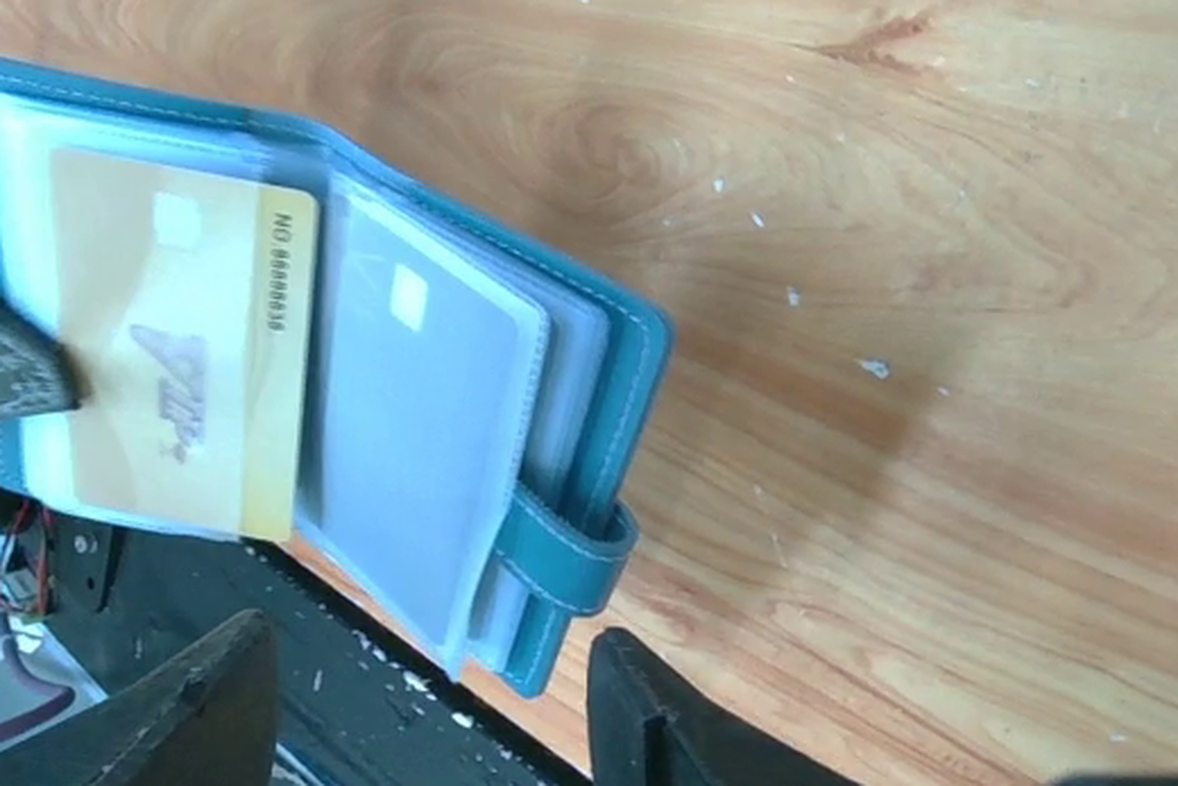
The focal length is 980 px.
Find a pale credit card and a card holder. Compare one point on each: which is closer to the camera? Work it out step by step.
Pale credit card: at (186, 245), depth ≈ 19.7 cm
Card holder: at (488, 354), depth ≈ 17.1 cm
Compare the depths: 17.1 < 19.7
Closer to the camera: card holder
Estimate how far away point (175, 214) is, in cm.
19.3
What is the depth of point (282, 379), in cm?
21.2
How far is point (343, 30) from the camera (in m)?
0.321
